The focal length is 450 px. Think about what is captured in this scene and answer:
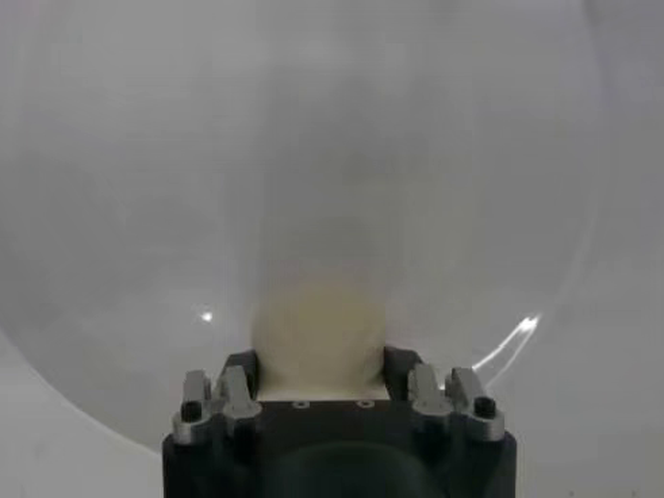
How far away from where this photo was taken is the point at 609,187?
0.260 metres

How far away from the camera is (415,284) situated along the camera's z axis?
0.246m

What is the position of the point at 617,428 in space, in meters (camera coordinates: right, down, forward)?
(0.176, 0.111, 0.284)

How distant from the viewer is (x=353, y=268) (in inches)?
9.49

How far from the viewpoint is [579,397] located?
277 mm

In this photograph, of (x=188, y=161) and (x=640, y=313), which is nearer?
(x=188, y=161)

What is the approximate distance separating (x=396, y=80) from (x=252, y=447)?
7.18 inches

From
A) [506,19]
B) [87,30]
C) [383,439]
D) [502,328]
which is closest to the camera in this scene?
[383,439]

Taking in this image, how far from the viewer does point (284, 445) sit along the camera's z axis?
0.137 meters

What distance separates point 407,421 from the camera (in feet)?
0.501

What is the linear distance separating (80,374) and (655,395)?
33.6 centimetres

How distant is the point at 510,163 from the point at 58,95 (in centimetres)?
22.4

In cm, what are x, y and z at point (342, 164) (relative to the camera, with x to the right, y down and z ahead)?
(0.5, -4.4, 23.3)

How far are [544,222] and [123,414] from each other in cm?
24.3

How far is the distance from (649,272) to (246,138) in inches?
9.61

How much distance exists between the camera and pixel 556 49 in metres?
0.222

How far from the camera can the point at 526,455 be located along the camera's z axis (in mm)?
277

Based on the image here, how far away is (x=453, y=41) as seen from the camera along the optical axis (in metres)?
0.226

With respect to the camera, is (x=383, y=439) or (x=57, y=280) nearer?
(x=383, y=439)

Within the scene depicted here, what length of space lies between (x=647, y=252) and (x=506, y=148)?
0.368 feet

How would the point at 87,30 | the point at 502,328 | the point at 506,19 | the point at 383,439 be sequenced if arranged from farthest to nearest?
1. the point at 502,328
2. the point at 506,19
3. the point at 87,30
4. the point at 383,439

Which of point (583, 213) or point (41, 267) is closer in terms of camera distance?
point (41, 267)

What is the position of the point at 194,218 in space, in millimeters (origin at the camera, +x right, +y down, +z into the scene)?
(-71, -15, 224)
